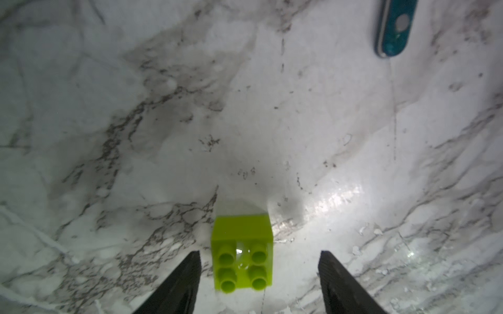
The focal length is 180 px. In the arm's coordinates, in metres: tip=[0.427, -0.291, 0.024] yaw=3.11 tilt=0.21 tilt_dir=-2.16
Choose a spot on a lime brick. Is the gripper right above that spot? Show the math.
Lime brick: pixel (242, 261)
Going straight down, the gripper lands at: (257, 259)
Gap right in the image: about -0.008 m
Gap up in the image: about 0.008 m
Image right, in the arm's axes = (cos(yaw), sin(yaw)) = (cos(3.11), sin(3.11)) = (-1.000, 0.032)
Image up, in the arm's axes = (-sin(yaw), cos(yaw)) = (-0.032, -1.000)
Move = gap right * image right + gap up * image up = -0.008 * (-1.000, 0.032) + 0.008 * (-0.032, -1.000) = (0.008, -0.008) m
New position = tip + move = (0.427, -0.291) + (0.008, -0.008) = (0.435, -0.299) m
Distance to move = sqrt(0.008^2 + (-0.008)^2) = 0.011 m
Lined up (within 0.02 m)? 0.011 < 0.02, so yes
